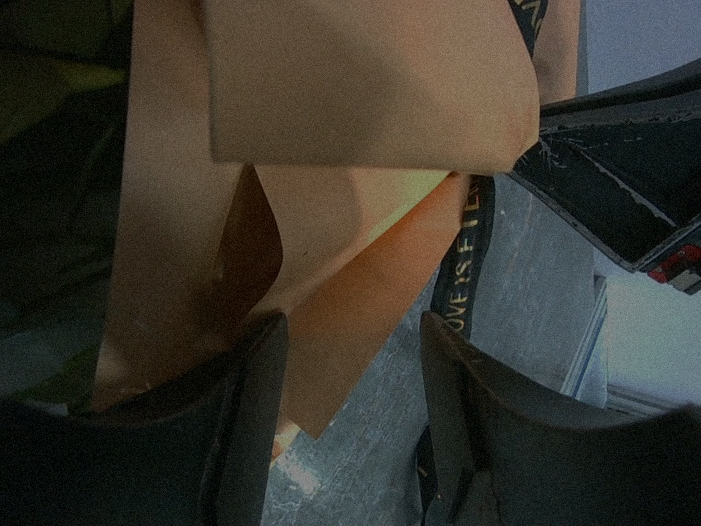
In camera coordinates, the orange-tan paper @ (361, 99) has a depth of 8.9 centimeters.
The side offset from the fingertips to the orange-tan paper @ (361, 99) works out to 0.3 centimeters to the right.
